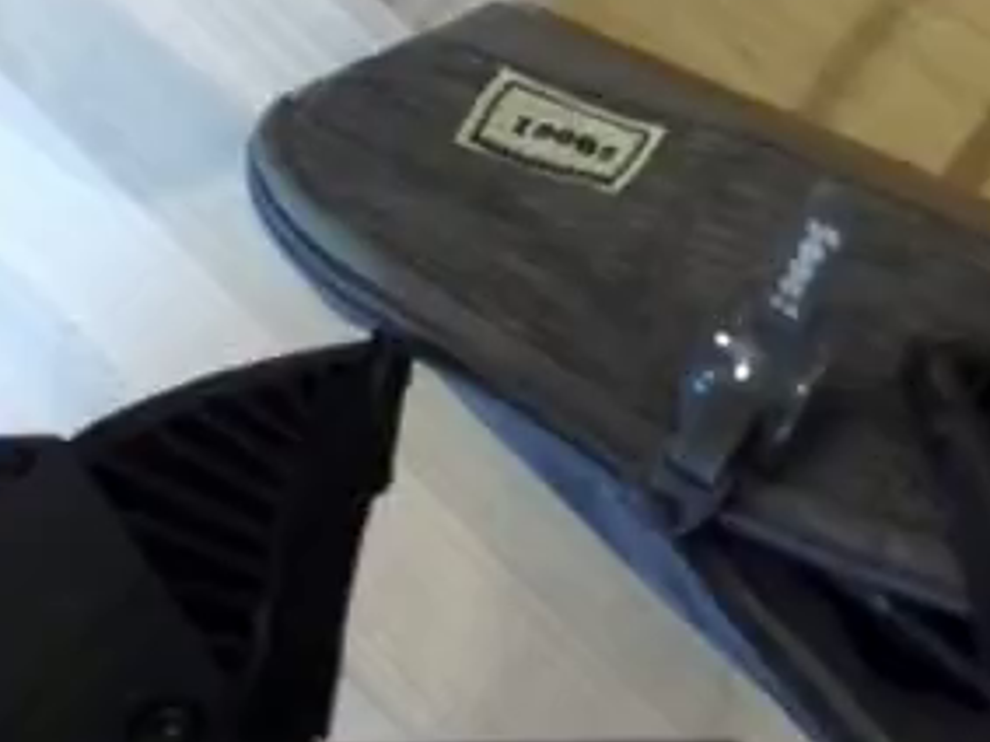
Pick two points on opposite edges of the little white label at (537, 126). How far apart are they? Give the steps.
Real span ≈ 3.6 cm
Endpoints: (476, 103), (640, 165)
Span in pixels = √((640 - 476)² + (165 - 103)²) = 175 px
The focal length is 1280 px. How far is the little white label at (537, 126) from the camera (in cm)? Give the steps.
Depth = focal length × real span / span in pixels = 1280 × 3.6 / 175 = 26.3 cm
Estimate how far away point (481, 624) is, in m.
0.332
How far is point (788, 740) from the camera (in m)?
0.306
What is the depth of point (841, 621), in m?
0.213
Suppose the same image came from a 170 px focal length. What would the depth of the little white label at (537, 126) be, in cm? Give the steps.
Depth = focal length × real span / span in pixels = 170 × 3.6 / 175 = 3.5 cm
